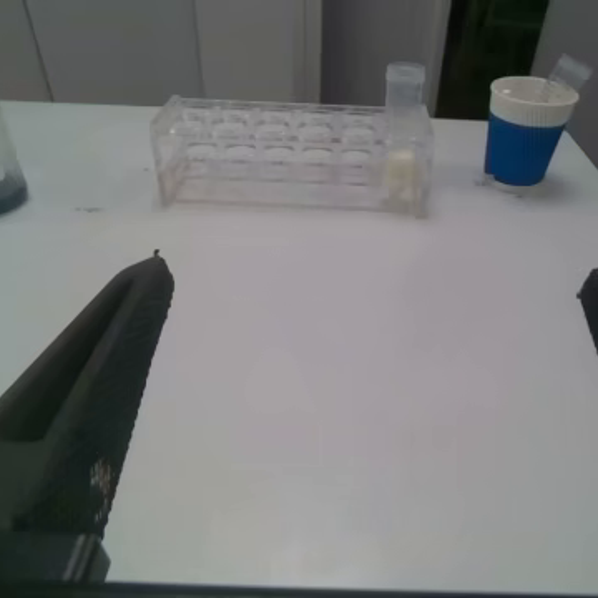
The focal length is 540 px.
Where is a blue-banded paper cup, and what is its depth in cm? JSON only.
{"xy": [532, 102], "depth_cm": 46.2}
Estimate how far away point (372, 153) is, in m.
0.453
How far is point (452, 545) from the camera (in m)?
0.252
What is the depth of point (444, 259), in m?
0.430
